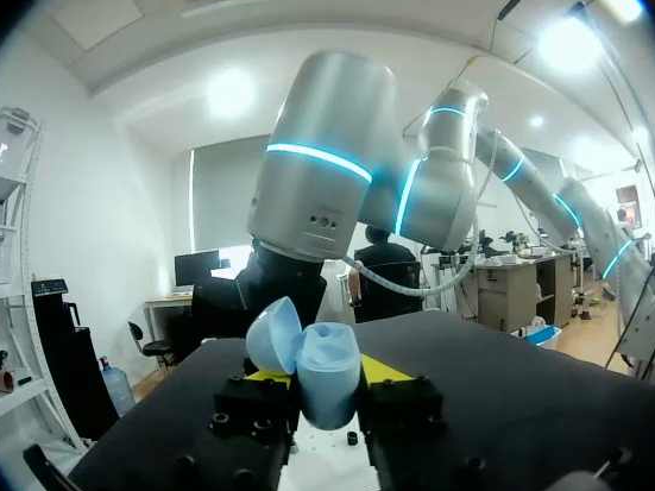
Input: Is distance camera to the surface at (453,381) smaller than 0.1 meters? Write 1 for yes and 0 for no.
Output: 0
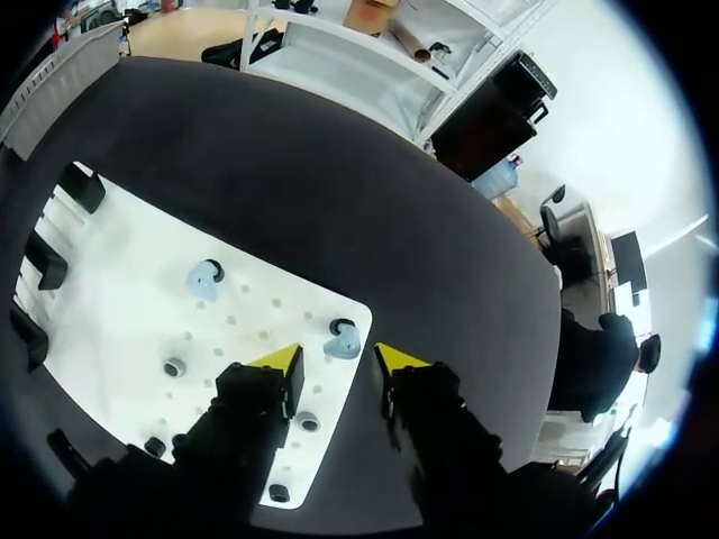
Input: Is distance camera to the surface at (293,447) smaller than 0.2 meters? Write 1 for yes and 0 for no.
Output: 1
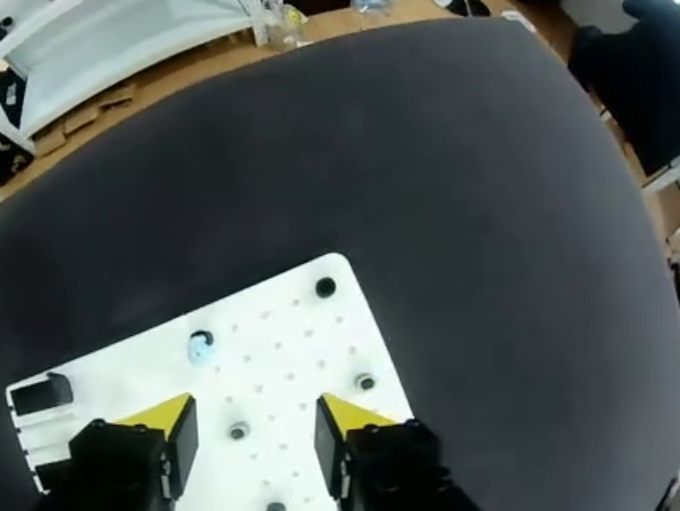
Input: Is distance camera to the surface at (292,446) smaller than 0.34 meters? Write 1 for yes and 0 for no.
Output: 1
